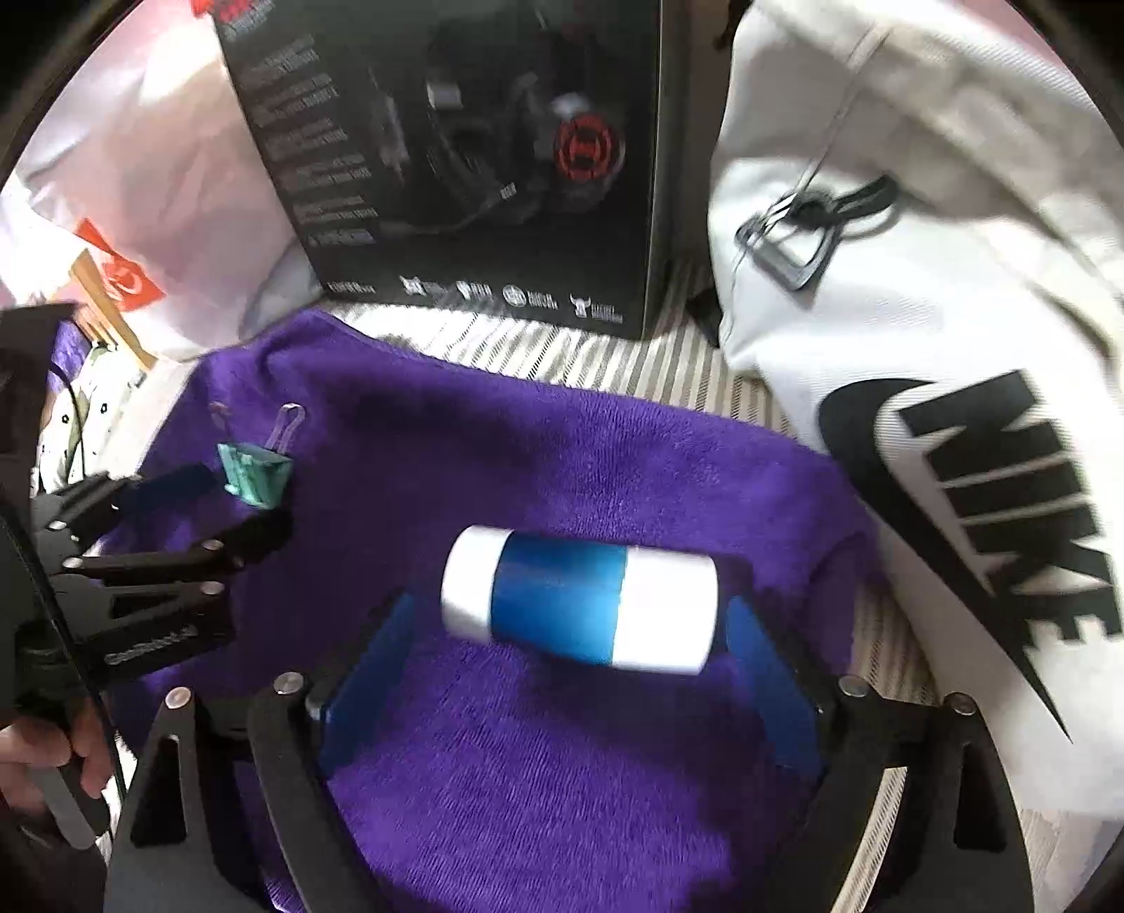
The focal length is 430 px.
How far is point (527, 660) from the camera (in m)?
0.133
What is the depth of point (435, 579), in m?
0.148
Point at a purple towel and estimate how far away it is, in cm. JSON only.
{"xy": [513, 781], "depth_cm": 11.4}
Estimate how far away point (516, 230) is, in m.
0.164
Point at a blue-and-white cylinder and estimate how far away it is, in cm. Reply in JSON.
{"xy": [626, 607], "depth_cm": 10.8}
